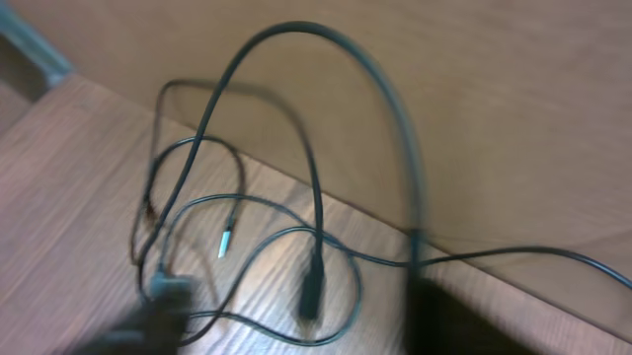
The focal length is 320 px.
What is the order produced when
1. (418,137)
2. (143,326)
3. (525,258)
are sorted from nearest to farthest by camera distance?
(143,326)
(418,137)
(525,258)

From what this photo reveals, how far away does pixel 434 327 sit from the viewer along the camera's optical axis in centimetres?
8.0

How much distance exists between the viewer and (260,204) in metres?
0.37

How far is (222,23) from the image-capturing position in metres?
0.20

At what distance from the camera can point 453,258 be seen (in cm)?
33.0

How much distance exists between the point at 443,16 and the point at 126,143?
0.41 metres

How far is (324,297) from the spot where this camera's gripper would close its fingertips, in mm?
250

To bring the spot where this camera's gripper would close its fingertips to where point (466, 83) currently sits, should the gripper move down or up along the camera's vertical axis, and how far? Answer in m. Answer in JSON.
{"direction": "up", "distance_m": 0.077}

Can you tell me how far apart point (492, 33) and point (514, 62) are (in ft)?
0.05

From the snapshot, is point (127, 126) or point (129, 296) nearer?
point (129, 296)

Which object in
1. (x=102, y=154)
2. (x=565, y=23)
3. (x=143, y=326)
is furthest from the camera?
(x=102, y=154)

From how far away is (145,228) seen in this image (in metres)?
0.37

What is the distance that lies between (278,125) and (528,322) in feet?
1.01

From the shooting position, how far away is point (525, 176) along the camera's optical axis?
0.18 m

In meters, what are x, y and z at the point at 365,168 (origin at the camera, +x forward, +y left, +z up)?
(0.271, -0.044, 0.007)

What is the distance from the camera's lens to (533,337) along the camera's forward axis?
30.4 cm

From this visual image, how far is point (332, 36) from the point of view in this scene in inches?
6.20

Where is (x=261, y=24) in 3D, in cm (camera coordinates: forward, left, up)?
(17.9, 2.9, 8.5)

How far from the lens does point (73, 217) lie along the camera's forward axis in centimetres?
37.7

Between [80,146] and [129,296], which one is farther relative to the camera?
[80,146]

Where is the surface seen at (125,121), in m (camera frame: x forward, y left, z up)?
(0.427, 0.251, 0.073)

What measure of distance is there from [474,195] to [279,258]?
0.21m

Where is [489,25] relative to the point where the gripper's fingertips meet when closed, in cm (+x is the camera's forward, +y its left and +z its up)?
(2.5, -6.6, 9.2)

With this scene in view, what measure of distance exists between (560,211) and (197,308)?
0.21 meters

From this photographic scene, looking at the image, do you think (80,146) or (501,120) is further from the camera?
(80,146)

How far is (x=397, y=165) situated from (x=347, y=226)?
134mm

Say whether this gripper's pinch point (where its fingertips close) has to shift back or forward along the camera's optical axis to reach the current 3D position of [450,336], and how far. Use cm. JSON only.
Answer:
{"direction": "back", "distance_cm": 2.2}
